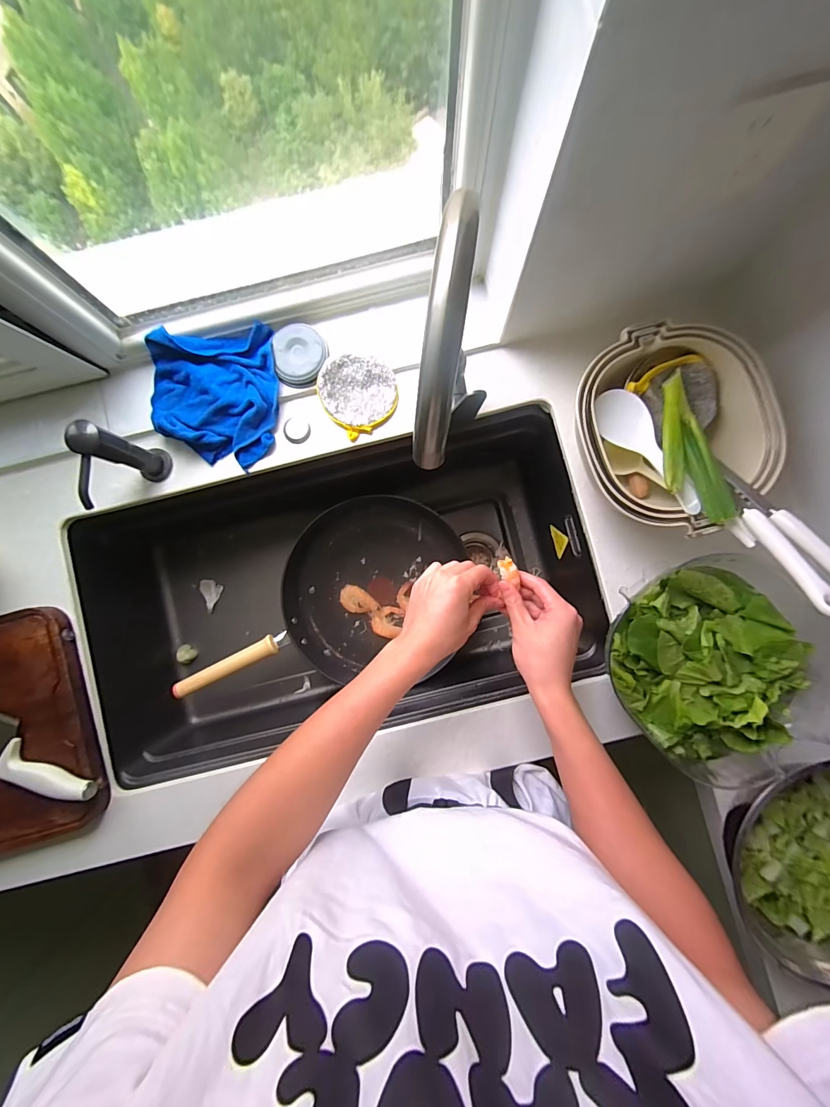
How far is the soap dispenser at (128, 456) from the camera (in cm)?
50.0
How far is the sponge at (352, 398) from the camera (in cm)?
54.7
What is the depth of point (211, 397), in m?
0.514
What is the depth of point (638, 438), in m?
0.458
